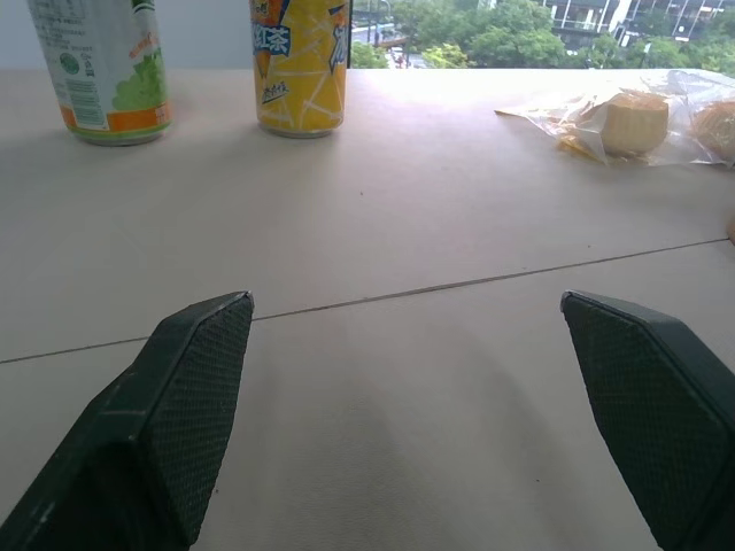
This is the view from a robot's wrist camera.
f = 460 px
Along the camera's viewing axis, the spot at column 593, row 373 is 0.089 metres out.
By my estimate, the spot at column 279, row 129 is 0.335 metres from the camera.
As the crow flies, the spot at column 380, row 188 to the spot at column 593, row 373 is 0.207 metres.
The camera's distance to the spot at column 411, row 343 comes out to 0.165 metres.
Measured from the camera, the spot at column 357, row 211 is 0.251 metres away.
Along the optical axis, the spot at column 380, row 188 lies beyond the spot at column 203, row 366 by 0.204 metres.
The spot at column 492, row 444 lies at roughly 0.131 metres from the camera.
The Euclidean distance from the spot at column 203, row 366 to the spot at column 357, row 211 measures 0.185 metres.
